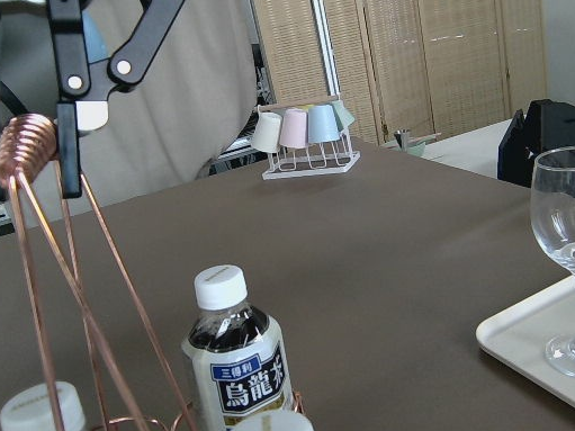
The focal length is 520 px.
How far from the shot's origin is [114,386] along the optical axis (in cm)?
62.3

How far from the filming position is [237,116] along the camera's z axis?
2084 mm

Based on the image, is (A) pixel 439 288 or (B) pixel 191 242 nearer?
(A) pixel 439 288

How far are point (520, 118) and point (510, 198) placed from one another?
409 mm

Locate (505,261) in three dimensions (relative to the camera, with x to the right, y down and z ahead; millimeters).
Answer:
(289, 61, 680)

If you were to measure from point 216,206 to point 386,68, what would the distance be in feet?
3.70

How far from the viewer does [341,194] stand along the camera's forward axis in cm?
108.3

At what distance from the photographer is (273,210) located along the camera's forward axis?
1078 millimetres

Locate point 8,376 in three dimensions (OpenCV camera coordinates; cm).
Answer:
(-36.3, 21.0, 70.1)

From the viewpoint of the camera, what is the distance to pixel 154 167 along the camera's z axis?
2002 mm

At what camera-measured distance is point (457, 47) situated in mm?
2248

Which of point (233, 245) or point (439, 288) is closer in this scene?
point (439, 288)

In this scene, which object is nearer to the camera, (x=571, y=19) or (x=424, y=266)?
(x=424, y=266)

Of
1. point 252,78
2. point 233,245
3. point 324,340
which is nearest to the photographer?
point 324,340

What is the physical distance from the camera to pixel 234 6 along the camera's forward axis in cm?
198.7

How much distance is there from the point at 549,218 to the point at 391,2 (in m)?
1.80

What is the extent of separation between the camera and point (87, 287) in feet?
3.02

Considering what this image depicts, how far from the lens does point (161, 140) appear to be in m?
1.99

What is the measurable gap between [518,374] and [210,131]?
168.1 centimetres

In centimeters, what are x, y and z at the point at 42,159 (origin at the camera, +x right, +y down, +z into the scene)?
(-9.2, -2.1, 19.9)

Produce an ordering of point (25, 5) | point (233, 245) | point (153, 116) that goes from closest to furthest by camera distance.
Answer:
point (25, 5) < point (233, 245) < point (153, 116)

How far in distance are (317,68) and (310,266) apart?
53.51 inches

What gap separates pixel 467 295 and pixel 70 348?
53.4cm
